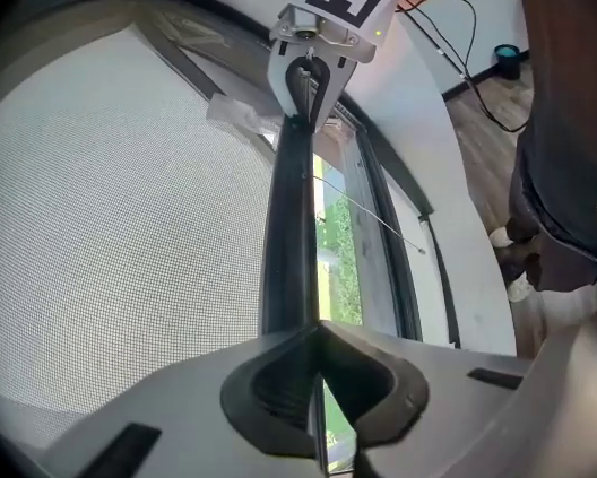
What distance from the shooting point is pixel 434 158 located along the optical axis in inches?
22.76

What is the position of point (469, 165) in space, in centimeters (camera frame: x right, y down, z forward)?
(122.1, -54.0, 80.8)

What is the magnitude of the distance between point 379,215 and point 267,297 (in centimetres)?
31.9

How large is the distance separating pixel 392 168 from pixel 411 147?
13.3 centimetres

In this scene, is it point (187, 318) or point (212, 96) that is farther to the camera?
point (212, 96)

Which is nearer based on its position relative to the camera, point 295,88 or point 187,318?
point 295,88

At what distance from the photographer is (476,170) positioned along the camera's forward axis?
765 mm

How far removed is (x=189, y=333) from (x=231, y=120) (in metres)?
0.53

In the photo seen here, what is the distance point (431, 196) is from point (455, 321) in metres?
0.75

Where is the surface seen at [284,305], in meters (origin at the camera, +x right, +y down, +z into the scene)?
(-0.010, 0.046, 0.114)

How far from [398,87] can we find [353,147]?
24.8cm

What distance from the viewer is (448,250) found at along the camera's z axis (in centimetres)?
81.5

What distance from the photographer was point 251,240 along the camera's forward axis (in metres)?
0.45

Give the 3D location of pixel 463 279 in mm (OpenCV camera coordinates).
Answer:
(927, 245, 698)

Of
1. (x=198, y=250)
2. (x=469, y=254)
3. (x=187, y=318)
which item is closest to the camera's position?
(x=187, y=318)

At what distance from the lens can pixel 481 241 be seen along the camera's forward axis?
0.65 meters

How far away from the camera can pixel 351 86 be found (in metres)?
0.39

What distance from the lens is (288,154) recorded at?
0.510 ft

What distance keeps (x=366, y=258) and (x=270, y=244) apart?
0.31m

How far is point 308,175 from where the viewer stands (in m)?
0.15

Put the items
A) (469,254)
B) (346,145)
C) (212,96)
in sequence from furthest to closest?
1. (469,254)
2. (346,145)
3. (212,96)

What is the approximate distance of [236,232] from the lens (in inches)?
16.42

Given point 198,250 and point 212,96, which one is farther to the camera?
point 212,96
